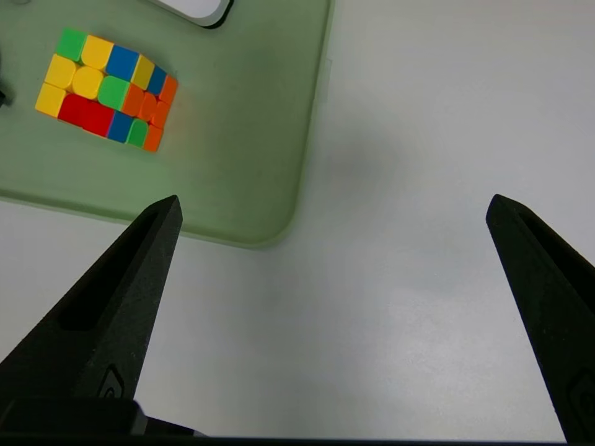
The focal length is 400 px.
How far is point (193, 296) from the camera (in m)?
0.295
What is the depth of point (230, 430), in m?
0.292
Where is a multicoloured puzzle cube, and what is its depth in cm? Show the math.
Pixel: (109, 91)
Edges: (93, 132), (125, 48)
Apparent span = √((125 - 93)² + (132 - 48)²) = 90 px
Real span ≈ 5.4 cm
Depth = focal length · real span / apparent span = 400 · 5.4 / 90 = 24.0 cm
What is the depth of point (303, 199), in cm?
28.1
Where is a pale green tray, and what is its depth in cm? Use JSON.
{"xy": [7, 153], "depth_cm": 31.5}
